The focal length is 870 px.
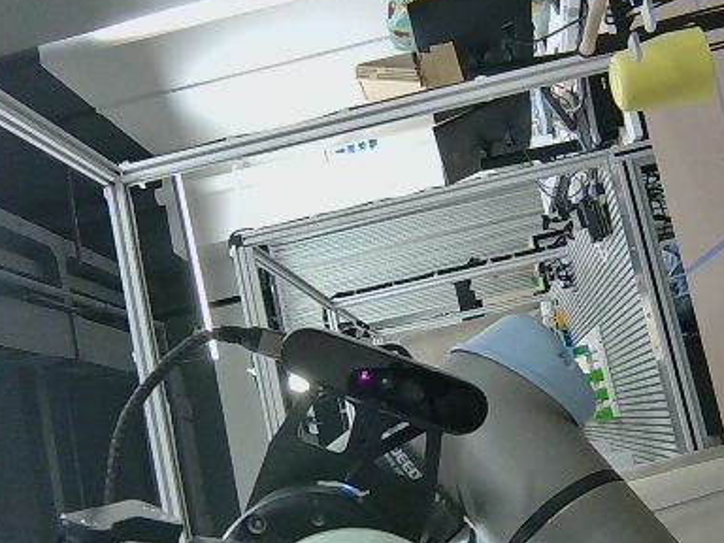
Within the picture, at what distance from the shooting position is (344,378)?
1.147 ft

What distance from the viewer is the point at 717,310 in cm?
115.2

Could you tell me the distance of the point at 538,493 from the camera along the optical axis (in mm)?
421

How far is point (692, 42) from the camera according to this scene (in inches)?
32.70

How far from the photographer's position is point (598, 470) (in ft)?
1.430

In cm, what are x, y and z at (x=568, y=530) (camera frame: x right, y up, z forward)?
(9.9, -12.5, 40.7)

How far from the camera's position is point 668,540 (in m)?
0.413

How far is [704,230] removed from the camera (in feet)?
3.727

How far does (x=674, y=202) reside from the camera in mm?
1258

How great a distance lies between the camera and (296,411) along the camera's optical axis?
0.369m
